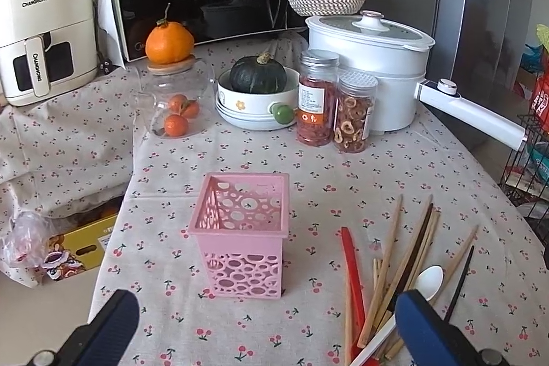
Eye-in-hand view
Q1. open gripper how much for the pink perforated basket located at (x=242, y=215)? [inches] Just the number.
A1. 2.8

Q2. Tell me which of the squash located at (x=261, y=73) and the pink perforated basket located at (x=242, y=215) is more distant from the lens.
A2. squash

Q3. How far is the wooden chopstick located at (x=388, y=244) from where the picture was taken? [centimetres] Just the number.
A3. 32.8

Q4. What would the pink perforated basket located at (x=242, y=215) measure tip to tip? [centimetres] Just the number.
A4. 11.6

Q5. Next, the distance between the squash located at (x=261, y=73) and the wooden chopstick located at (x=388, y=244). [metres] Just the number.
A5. 0.334

